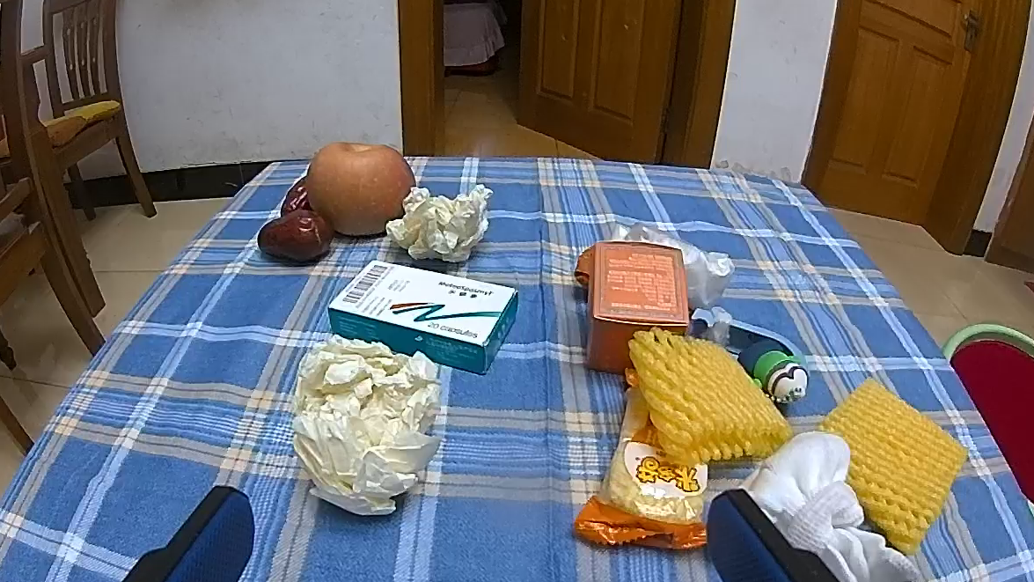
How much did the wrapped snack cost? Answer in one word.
Unknown
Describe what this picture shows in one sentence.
A table with a blue checked cloth holds assorted items such as fruit, crumpled paper, small boxes, a wrapped snack and yellow foam netting, with wooden doors and chairs behind it.
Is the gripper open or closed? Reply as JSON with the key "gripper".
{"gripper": "open"}
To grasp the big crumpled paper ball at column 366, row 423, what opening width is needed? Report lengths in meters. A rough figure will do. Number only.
0.06
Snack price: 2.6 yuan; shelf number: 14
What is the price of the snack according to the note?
The snack price is 2.6 yuan.
